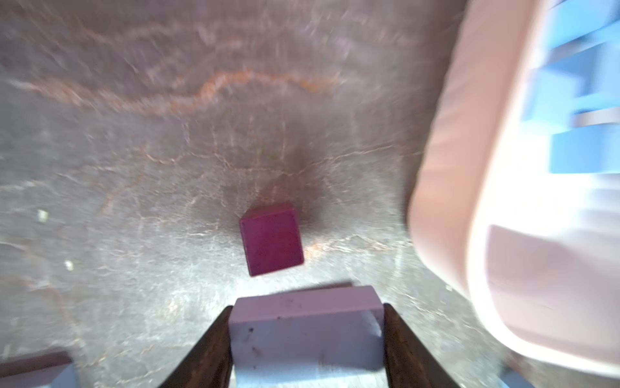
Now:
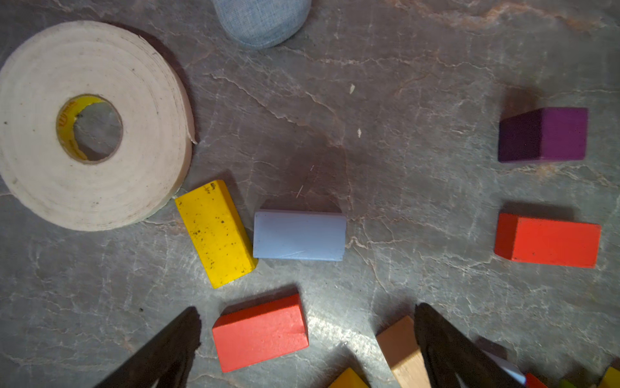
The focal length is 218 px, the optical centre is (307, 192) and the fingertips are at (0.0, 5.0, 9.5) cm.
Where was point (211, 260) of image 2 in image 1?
out of view
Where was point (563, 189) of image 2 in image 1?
[337, 266]
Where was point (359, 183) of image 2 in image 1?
[87, 322]
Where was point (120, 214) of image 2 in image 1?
out of view
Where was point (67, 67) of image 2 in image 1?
out of view
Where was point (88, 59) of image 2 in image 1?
out of view
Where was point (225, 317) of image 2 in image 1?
out of view
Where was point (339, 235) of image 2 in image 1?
out of view
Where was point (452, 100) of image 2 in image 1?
[181, 200]
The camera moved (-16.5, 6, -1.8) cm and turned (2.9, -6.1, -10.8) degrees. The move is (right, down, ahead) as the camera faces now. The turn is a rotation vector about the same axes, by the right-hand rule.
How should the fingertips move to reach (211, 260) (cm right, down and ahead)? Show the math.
Same point in image 1: out of view, so can't triangulate
Depth by eye ~ 14.0 cm
Right of the camera ~ -6.2 cm
Down from the camera ~ 4.1 cm
Offset = (right, down, depth) - fingertips = (-6.2, 4.1, 14.0) - (0.0, 5.0, 9.5) = (-6.2, -0.9, 4.5) cm
Between the fingers? no
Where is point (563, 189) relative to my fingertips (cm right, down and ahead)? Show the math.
Same point in image 1: (337, 266)
Lens distortion: small
Corrected for the turn = (337, 266) rotated by (-2.9, 6.1, 10.8) degrees = (346, 287)
Disparity in x = 346 - 563 = -217 px
Pixels from centre = 346 - 307 = 39 px
Depth = (focal length * move right - pixels from centre * move ahead) / disparity = (218 * (-16.5) - 39 * (-1.8)) / (-217) = (-3597 - (-70.2)) / (-217) = -3526.8 / (-217) = 16.3 cm
Right of the camera = (x - centre x) * depth / focal length = (563 - 307) * 16.3 / 218 = 19.1 cm
Down from the camera = (y - centre y) * depth / focal length = (189 - 192) * 16.3 / 218 = -0.2 cm
Offset = (right, down, depth) - fingertips = (19.1, -0.2, 16.3) - (0.0, 5.0, 9.5) = (19.1, -5.2, 6.8) cm
Between the fingers? no
